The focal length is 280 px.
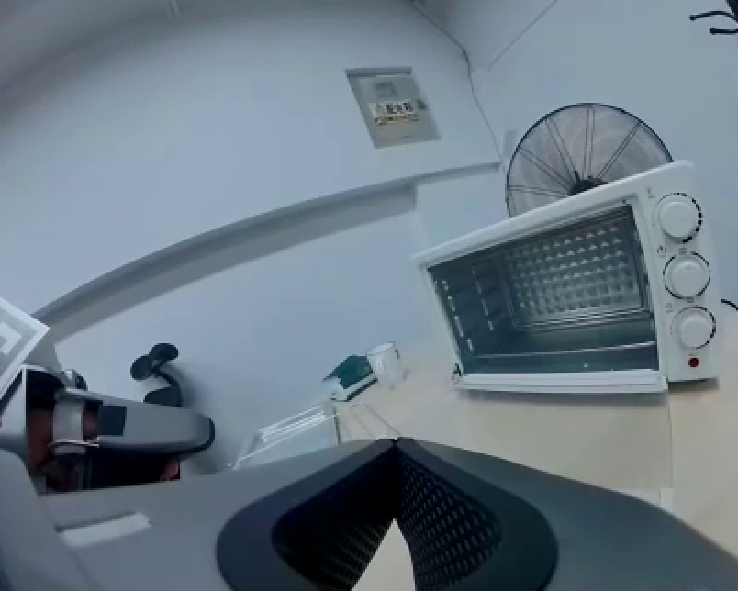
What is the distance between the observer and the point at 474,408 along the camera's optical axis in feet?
1.34

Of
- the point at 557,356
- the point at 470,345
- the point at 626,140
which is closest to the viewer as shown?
the point at 557,356

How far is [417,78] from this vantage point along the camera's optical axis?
4.829ft

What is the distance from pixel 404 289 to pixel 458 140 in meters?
0.96

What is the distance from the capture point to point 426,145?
145.1 cm

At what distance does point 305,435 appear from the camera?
1.813 feet

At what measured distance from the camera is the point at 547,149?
0.96 meters

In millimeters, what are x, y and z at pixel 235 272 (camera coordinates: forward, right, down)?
(1315, -651, -115)

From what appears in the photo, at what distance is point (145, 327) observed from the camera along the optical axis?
3.909ft

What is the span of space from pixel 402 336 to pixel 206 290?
1035mm

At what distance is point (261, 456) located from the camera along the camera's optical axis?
1.668ft

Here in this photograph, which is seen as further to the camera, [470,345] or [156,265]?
[156,265]

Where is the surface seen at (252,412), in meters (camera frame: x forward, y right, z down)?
(1.289, -0.592, 0.573)

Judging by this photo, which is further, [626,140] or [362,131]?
[362,131]

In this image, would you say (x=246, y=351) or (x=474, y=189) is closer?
(x=246, y=351)

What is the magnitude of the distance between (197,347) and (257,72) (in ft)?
4.75

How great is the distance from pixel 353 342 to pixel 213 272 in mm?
778

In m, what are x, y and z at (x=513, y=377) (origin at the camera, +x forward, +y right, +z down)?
(0.394, 0.228, 0.130)

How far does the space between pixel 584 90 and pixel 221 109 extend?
1.80 m

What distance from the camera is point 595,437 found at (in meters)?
0.23

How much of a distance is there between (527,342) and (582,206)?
1.116 ft

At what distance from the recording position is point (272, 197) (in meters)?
1.24

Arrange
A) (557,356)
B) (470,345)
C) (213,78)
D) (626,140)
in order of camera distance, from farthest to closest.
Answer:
(213,78) > (626,140) > (470,345) > (557,356)
